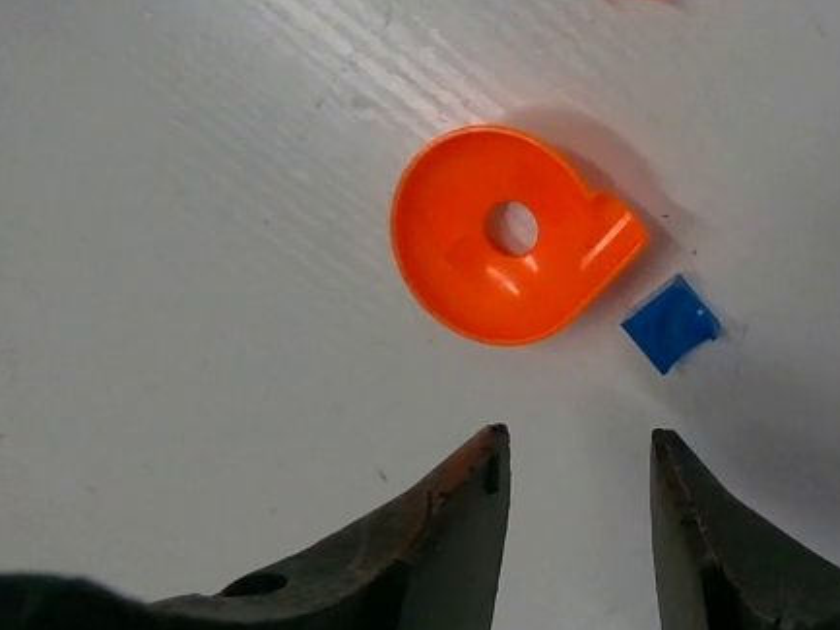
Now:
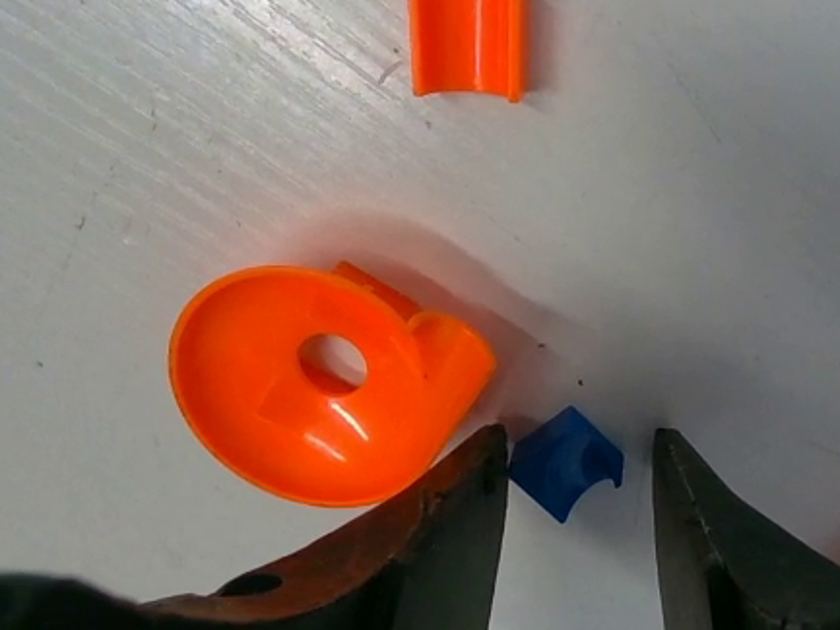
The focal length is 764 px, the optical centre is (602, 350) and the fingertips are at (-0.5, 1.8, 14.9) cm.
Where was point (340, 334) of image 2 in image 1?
[523, 201]
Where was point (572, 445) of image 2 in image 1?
[676, 310]
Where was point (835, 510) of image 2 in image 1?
out of view
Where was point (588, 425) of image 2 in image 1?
[691, 293]
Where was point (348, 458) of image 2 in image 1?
[506, 307]
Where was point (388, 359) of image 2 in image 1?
[558, 228]
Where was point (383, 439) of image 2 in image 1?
[534, 296]
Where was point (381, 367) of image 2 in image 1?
[548, 236]
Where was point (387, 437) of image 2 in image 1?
[538, 295]
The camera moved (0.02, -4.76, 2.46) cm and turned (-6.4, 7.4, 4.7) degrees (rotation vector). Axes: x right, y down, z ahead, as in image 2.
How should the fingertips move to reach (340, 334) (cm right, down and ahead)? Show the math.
Same point in image 1: (523, 201)
Lens distortion: small
Corrected for the turn = (523, 201) rotated by (6.4, -7.4, -4.7) degrees = (401, 117)
Parallax in y = 117 − 334 = -217 px
Pixels from centre = 117 − 350 = -233 px
Depth = (focal length × move down − pixels from centre × move ahead) ÷ parallax = (764 × (-4.76) − (-233) × 2.46) ÷ (-217) = (-3636.64 − (-573.18)) ÷ (-217) = -3063.46 ÷ (-217) = 14.1 cm
Right of the camera = (x − centre x) × depth ÷ focal length = (340 − 602) × 14.1 ÷ 764 = -4.8 cm
Down from the camera = (y − centre y) × depth ÷ focal length = (334 − 350) × 14.1 ÷ 764 = -0.3 cm
Offset = (right, down, depth) − fingertips = (-4.8, -0.3, 14.1) − (-0.5, 1.8, 14.9) = (-4.3, -2.1, -0.8) cm
Would closing now pinch that exact spot? no
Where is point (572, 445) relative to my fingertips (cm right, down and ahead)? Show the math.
Same point in image 1: (676, 310)
Lens distortion: small
Corrected for the turn = (676, 310) rotated by (6.4, -7.4, -4.7) degrees = (570, 222)
Parallax in y = 222 − 445 = -223 px
Pixels from centre = 222 − 350 = -128 px
Depth = (focal length × move down − pixels from centre × move ahead) ÷ parallax = (764 × (-4.76) − (-128) × 2.46) ÷ (-223) = (-3636.64 − (-314.88)) ÷ (-223) = -3321.76 ÷ (-223) = 14.9 cm
Right of the camera = (x − centre x) × depth ÷ focal length = (572 − 602) × 14.9 ÷ 764 = -0.6 cm
Down from the camera = (y − centre y) × depth ÷ focal length = (445 − 350) × 14.9 ÷ 764 = 1.9 cm
Offset = (right, down, depth) − fingertips = (-0.6, 1.9, 14.9) − (-0.5, 1.8, 14.9) = (-0.1, 0.1, 0.0) cm
Would closing now pinch that exact spot? yes
